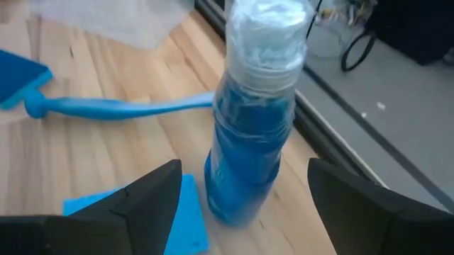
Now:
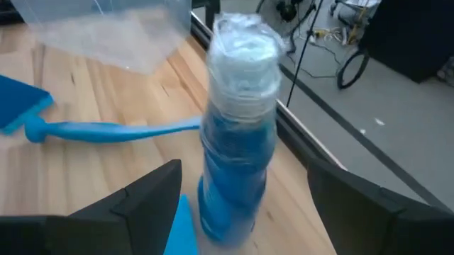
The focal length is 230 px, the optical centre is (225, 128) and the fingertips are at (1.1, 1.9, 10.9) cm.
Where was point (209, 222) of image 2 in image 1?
[217, 201]
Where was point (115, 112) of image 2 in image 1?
[117, 88]
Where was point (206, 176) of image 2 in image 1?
[215, 154]
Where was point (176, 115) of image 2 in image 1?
[180, 92]
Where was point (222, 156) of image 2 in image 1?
[237, 132]
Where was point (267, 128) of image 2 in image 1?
[287, 104]
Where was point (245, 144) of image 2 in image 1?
[264, 121]
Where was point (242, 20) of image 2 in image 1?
out of view
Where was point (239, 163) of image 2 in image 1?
[255, 141]
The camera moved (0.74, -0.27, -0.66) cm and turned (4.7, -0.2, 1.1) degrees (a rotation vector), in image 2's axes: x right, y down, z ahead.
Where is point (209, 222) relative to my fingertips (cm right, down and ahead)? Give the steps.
Match in image 1: (217, 201)
Lens distortion: small
Without the rotation = (217, 201) rotated by (-4.7, 0.2, -1.1) degrees = (219, 223)
Disparity in x = 219 - 209 = 10 px
Pixels from centre = 219 - 225 = -6 px
Depth = (focal length × move right - pixels from centre × move ahead) / disparity = (230 × 0.74 - (-6) × (-0.66)) / 10 = (170.2 - 3.96) / 10 = 166.24 / 10 = 16.6 cm
Right of the camera = (x - centre x) × depth / focal length = (209 - 225) × 16.6 / 230 = -1.2 cm
Down from the camera = (y - centre y) × depth / focal length = (222 - 128) × 16.6 / 230 = 6.8 cm
From the fingertips = (right, down, depth) - fingertips = (-1.2, 6.8, 16.6) - (1.1, 1.9, 10.9) = (-2.3, 4.9, 5.7) cm
Would closing now pinch that exact spot? no
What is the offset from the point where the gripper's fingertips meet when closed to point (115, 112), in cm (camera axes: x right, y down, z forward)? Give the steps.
Match in image 1: (117, 88)
Lens distortion: small
Without the rotation = (117, 88) rotated by (-4.7, 0.2, -1.1) degrees = (119, 109)
Disparity in x = 119 - 115 = 4 px, too small to triangulate
Depth by eye ≈ 28.4 cm
Right of the camera = (x - centre x) × depth / focal length = (115 - 225) × 28.4 / 230 = -13.6 cm
Down from the camera = (y - centre y) × depth / focal length = (112 - 128) × 28.4 / 230 = -2.0 cm
From the fingertips = (right, down, depth) - fingertips = (-13.6, -2.0, 28.4) - (1.1, 1.9, 10.9) = (-14.7, -3.9, 17.5) cm
Would closing now pinch that exact spot? no
